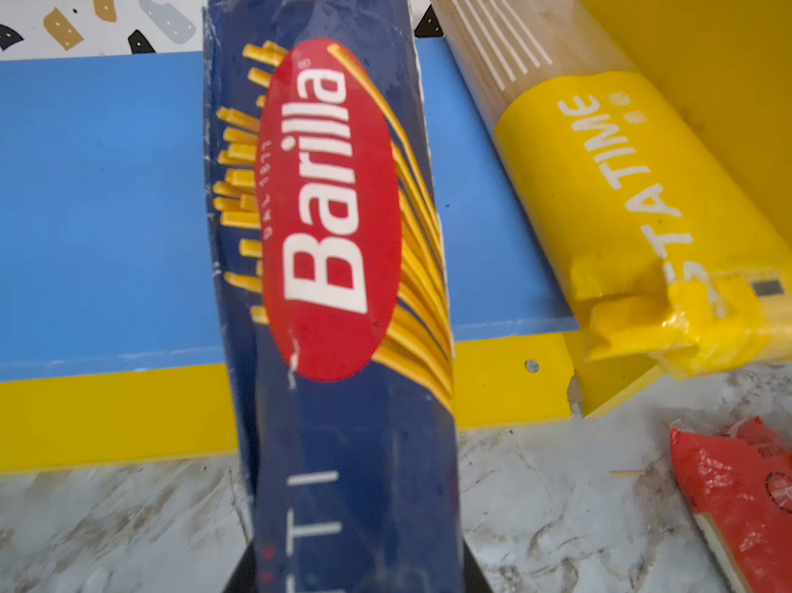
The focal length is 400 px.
Q: If you swept your gaze across the photo from one side edge to the other, which edge, left or right, should you start from to reach the yellow bag seen at column 684, row 282 as early as possible?
A: Right
Q: If the yellow bag seen at column 684, row 282 were dragged vertically to the bottom of the photo, would the bottom-right quarter contain it?
A: Yes
